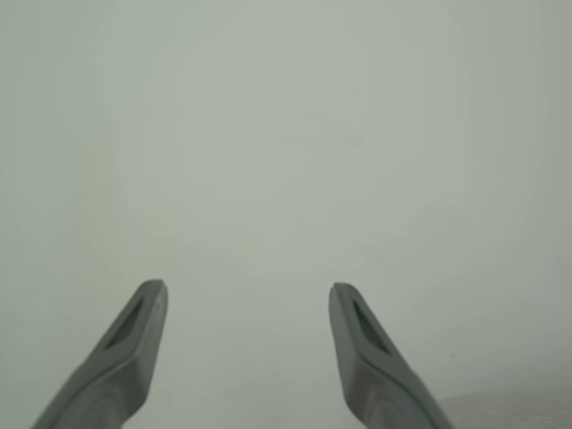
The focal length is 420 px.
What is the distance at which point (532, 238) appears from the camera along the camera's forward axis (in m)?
0.622

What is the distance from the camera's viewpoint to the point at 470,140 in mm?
602

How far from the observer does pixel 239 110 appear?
607 millimetres

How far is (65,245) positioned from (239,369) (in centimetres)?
35.4

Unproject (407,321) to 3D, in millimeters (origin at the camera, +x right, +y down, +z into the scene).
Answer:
(190, 168, 653)

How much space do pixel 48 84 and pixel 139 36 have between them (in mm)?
156

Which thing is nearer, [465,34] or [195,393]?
[465,34]

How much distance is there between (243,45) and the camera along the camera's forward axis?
0.593 meters

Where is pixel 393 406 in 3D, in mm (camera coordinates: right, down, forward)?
(19, 34, 71)

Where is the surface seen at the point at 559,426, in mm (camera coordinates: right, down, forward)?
(240, 185, 354)

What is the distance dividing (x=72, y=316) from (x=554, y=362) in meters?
0.796

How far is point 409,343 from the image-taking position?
2.164 ft

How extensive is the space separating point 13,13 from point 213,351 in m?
0.594

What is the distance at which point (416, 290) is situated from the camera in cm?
64.3

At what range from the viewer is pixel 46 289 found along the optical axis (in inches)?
26.12

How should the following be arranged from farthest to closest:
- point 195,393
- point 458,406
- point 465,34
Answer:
point 195,393 → point 465,34 → point 458,406

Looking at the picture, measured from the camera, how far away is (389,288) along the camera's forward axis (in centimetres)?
64.4

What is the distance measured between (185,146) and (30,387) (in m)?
0.536

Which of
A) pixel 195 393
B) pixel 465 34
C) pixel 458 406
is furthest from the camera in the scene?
pixel 195 393

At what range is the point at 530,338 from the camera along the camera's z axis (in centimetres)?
65.1

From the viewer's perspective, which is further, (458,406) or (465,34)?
(465,34)

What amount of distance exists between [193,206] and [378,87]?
31.0 cm

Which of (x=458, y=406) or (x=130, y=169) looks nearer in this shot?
(x=458, y=406)
